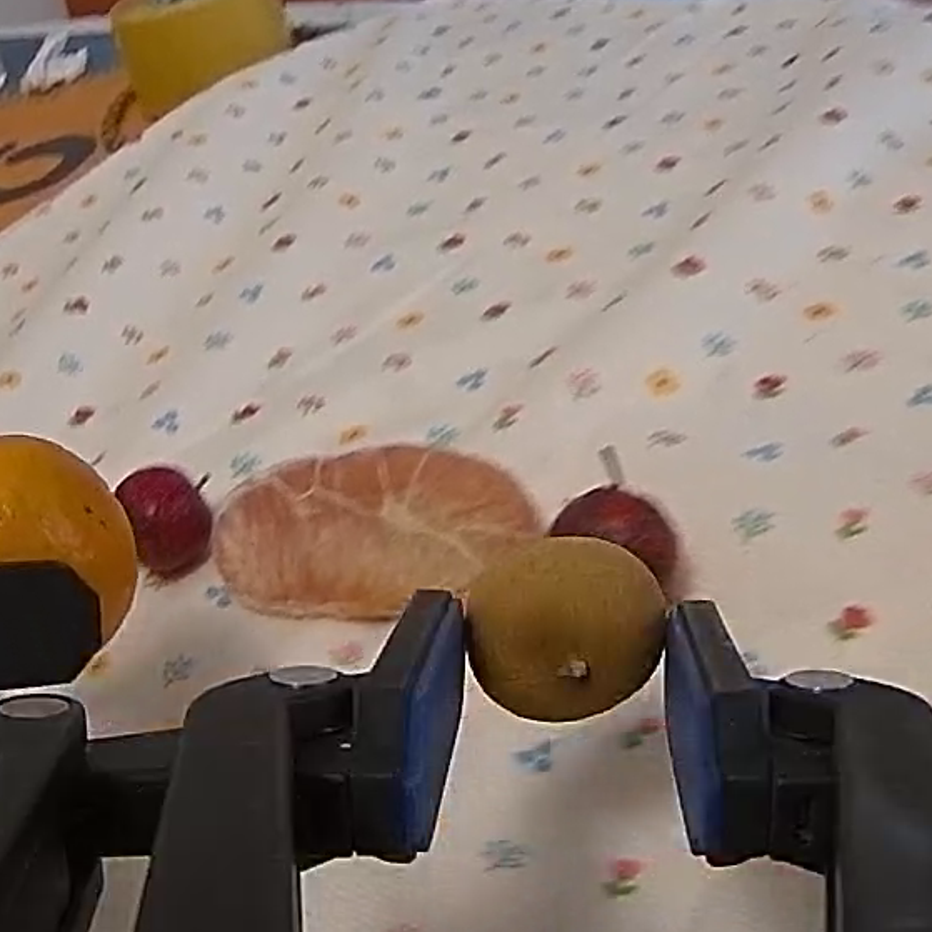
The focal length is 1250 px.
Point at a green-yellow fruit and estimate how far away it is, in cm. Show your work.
Location: (569, 612)
Endpoints: (566, 537), (566, 721)
Size in pixels = 721 - 537 = 184 px
Physical size ≈ 2.0 cm
Depth = focal length · physical size / size in pixels = 1250 · 2.0 / 184 = 13.6 cm
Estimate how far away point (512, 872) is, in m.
0.19
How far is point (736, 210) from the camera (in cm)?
34.3
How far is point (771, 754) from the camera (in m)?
0.10
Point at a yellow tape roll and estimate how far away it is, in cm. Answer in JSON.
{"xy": [199, 25], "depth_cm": 52.1}
